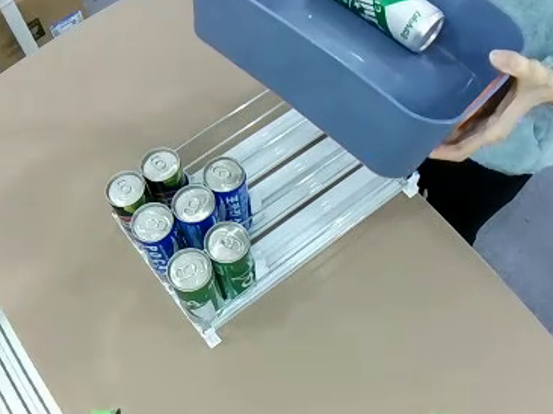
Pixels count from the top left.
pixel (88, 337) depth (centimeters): 70.5
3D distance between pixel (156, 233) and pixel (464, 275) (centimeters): 42.5
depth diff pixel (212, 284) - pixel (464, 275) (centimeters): -11.6
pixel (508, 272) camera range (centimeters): 169.6
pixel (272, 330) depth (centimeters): 70.4
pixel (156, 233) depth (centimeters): 61.7
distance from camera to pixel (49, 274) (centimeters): 75.0
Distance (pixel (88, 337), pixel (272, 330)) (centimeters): 25.6
